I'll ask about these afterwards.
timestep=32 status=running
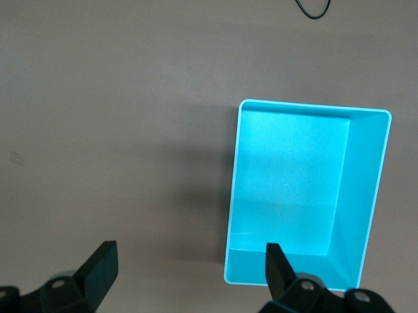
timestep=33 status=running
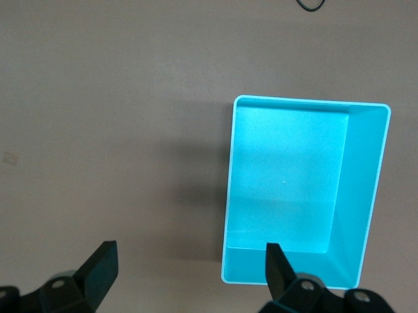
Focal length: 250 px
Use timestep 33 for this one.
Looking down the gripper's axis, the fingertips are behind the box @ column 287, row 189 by 34 cm.
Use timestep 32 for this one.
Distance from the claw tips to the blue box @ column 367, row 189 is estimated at 39 cm.
